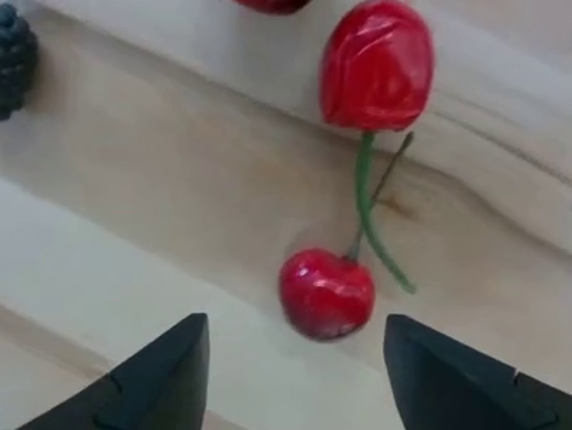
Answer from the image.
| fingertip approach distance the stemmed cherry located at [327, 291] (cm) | 0.5 |
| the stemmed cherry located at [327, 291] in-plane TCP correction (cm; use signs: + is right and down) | (0.4, -0.9) |
